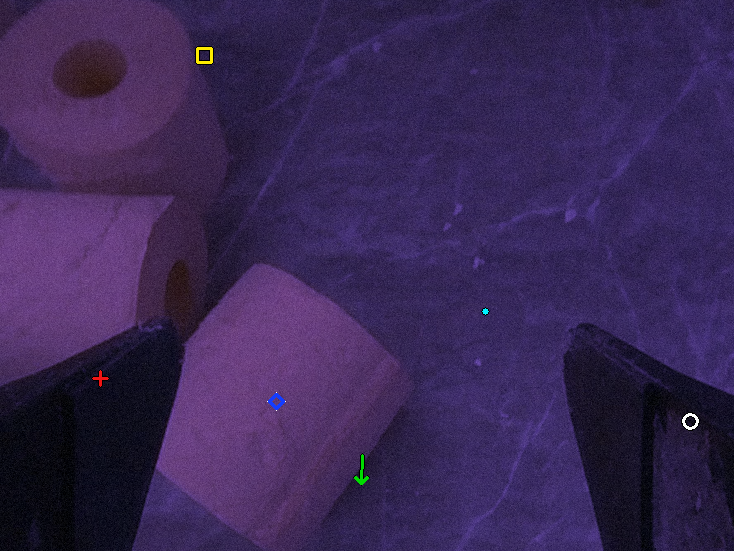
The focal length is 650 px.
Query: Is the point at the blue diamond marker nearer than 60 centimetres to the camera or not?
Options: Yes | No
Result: Yes
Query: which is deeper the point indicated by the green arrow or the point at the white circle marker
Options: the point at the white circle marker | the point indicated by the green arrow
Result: the point indicated by the green arrow
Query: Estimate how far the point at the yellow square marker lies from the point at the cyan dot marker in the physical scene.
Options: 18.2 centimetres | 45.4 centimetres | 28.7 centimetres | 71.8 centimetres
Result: 28.7 centimetres
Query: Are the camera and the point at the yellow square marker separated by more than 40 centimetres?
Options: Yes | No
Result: Yes
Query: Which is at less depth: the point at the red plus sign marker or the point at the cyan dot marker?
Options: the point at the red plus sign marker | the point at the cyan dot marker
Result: the point at the red plus sign marker
